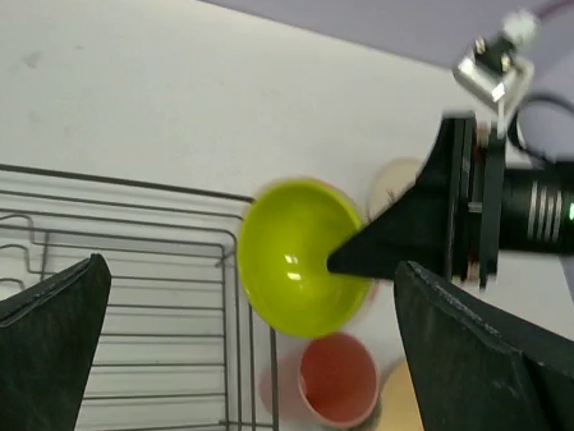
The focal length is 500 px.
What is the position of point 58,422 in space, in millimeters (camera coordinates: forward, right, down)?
(114, -53, 48)

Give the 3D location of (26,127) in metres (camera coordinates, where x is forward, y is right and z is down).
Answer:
(0.566, -0.302, -0.102)

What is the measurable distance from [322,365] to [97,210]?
30.4 cm

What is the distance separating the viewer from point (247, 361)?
0.569m

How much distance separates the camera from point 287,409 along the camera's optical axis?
1.849 feet

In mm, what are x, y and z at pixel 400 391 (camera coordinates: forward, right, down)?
(627, 141, 219)

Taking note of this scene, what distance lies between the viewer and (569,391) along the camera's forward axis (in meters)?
0.064

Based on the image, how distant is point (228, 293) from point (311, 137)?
0.909 ft

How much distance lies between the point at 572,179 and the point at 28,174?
1.707 feet

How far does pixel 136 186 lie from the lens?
59.4cm

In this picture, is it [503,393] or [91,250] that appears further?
[91,250]

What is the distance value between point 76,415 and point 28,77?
576mm

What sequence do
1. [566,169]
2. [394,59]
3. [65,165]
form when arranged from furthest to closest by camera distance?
[394,59], [65,165], [566,169]

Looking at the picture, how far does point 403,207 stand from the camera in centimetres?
30.4

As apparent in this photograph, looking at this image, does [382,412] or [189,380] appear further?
[382,412]

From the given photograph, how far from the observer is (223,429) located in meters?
0.529

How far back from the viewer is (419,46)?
35.23 inches

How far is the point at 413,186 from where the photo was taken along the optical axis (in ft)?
0.979

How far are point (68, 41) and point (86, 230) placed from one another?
262 millimetres

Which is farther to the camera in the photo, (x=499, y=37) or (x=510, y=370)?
(x=499, y=37)

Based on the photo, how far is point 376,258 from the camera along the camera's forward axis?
1.023 ft

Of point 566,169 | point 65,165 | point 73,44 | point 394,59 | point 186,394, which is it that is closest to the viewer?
point 566,169

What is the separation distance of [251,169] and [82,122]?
0.220 meters
